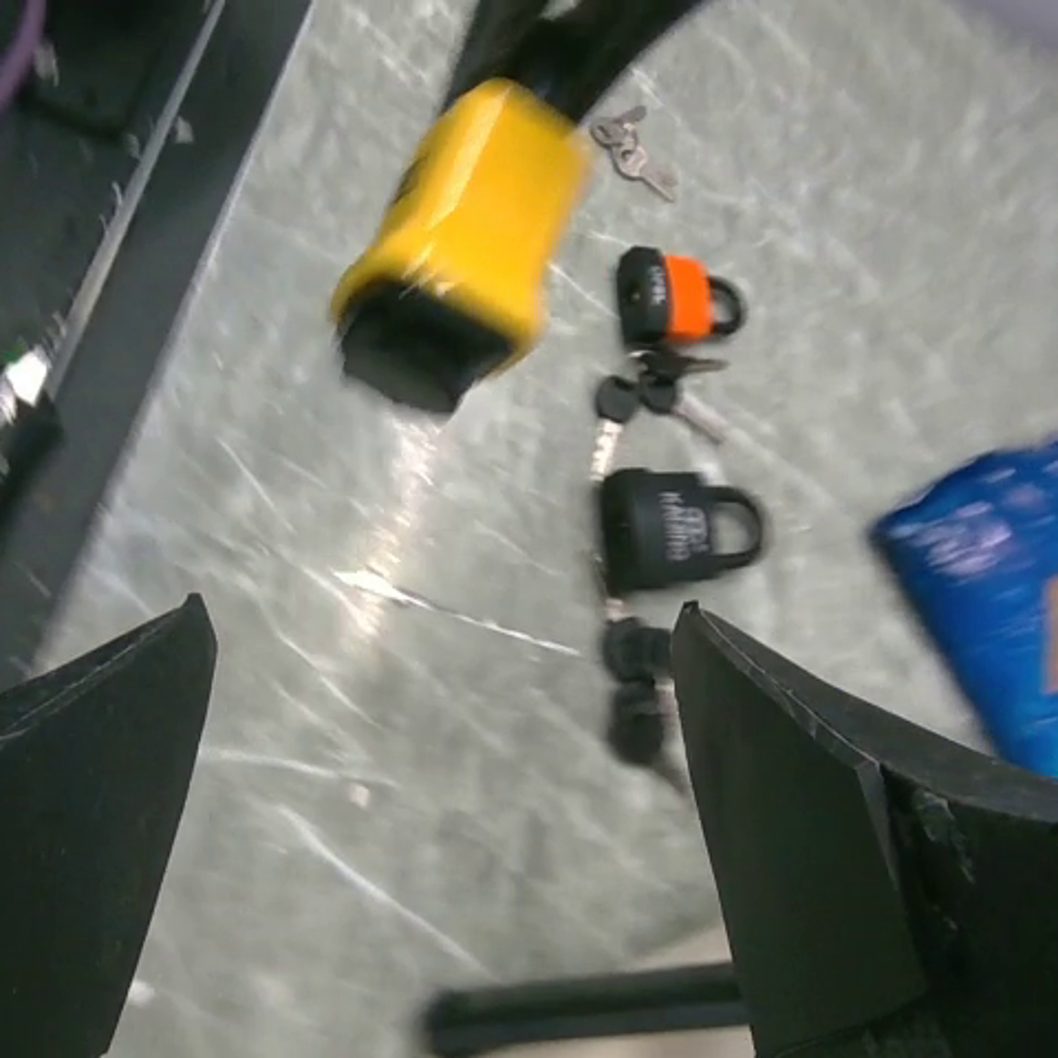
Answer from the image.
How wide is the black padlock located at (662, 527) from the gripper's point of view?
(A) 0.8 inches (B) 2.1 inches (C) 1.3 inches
B
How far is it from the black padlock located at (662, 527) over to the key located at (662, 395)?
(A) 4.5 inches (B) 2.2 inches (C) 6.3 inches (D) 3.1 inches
D
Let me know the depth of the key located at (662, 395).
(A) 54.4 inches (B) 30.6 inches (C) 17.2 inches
C
